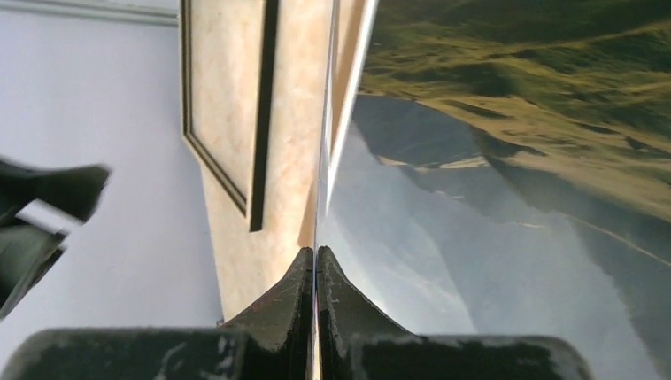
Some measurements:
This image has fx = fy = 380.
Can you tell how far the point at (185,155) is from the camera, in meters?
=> 0.896 meters.
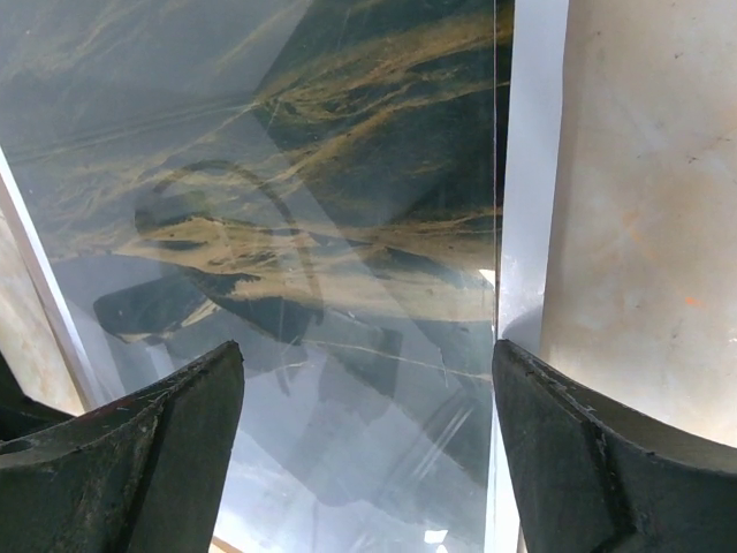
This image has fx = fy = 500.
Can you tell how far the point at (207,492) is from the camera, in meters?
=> 0.114 meters.
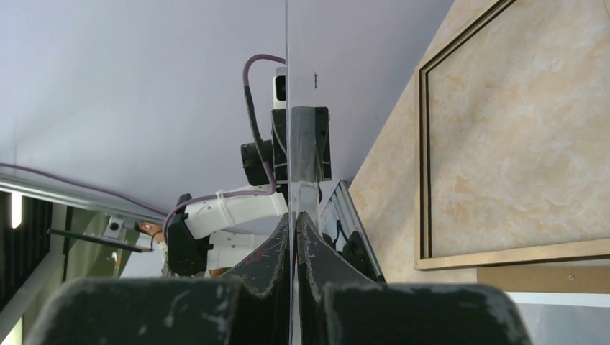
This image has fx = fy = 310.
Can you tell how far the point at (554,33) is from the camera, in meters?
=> 0.420 meters.
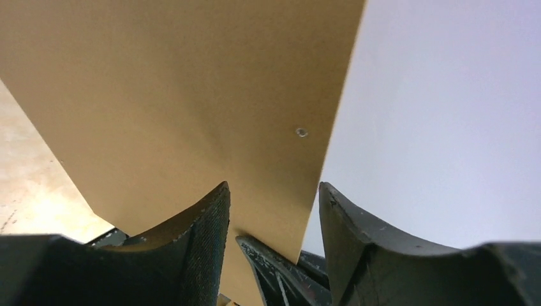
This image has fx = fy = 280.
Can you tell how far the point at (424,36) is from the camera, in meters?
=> 0.502 meters.
